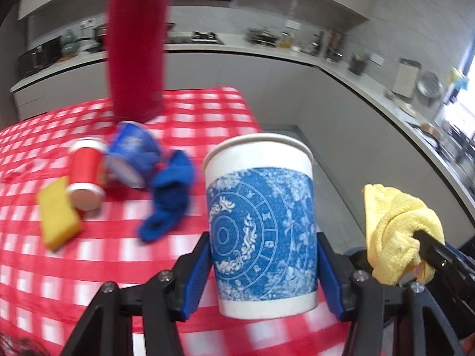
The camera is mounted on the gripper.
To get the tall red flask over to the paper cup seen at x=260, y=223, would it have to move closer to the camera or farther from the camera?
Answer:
Closer.
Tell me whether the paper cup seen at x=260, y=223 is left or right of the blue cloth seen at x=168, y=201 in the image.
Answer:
Right.
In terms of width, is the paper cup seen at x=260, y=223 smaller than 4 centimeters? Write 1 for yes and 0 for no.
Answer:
0
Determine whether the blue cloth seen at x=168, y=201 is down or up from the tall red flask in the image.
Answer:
Down.
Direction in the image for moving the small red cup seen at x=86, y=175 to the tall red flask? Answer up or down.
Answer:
Up.
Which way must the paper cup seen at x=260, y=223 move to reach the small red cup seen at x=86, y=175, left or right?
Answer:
Left.
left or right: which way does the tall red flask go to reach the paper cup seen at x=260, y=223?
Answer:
Right.
